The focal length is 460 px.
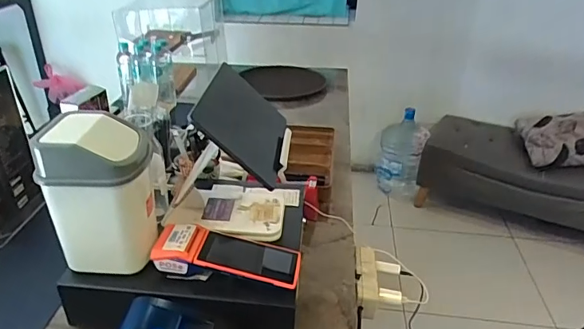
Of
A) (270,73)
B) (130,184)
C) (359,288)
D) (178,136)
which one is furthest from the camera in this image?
(270,73)

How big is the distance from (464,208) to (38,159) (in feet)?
7.910

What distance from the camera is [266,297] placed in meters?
0.657

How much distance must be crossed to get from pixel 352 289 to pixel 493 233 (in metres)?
1.938

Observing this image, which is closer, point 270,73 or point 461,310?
point 270,73

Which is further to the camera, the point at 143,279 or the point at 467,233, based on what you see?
the point at 467,233

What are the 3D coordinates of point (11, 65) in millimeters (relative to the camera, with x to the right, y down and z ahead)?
(-1547, -548, 2464)

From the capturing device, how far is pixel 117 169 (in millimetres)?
590

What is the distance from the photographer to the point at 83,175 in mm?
575

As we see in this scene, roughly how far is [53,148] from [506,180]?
233.4 centimetres

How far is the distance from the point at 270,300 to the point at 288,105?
3.106 feet

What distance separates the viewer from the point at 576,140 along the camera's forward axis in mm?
2340

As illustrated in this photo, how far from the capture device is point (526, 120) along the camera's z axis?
260.4 cm

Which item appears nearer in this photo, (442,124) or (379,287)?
(379,287)

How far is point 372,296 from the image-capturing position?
0.846m

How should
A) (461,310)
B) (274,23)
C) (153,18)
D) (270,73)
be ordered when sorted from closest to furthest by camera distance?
1. (270,73)
2. (461,310)
3. (274,23)
4. (153,18)

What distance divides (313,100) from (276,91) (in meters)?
0.280

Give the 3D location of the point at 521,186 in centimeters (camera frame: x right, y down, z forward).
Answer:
(114.8, 11.4, 242.7)

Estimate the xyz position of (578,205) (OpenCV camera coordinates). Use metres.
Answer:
(1.382, 0.203, 2.359)

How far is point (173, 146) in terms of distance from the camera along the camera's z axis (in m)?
0.969

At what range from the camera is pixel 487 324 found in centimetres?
206.3

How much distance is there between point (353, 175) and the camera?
2.955 m

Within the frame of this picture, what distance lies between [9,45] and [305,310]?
2396 millimetres
